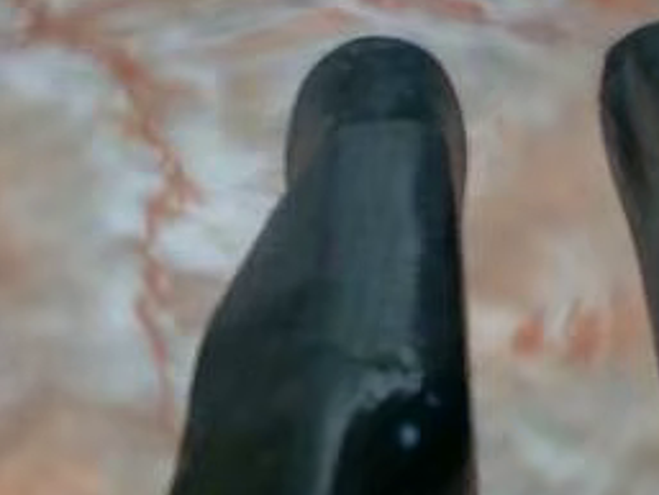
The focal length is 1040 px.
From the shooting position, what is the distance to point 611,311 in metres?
0.339

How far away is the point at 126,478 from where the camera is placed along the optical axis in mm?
293

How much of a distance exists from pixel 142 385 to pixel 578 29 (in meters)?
0.328

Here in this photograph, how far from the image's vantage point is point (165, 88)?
49.7 centimetres

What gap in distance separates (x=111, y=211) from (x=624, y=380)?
0.663 feet

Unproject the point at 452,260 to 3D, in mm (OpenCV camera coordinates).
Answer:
(9, 1, 73)

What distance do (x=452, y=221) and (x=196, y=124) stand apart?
395 millimetres

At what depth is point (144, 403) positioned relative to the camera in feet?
1.037

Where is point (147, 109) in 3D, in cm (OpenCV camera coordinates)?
(-8.3, -6.4, 47.9)

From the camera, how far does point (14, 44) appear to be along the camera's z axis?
54.9 cm

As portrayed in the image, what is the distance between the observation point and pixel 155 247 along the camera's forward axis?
1.259 feet

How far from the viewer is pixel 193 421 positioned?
0.076 metres

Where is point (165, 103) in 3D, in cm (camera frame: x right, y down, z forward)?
(-7.5, -6.6, 48.1)

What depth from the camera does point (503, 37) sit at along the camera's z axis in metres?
0.534

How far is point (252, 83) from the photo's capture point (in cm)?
49.6
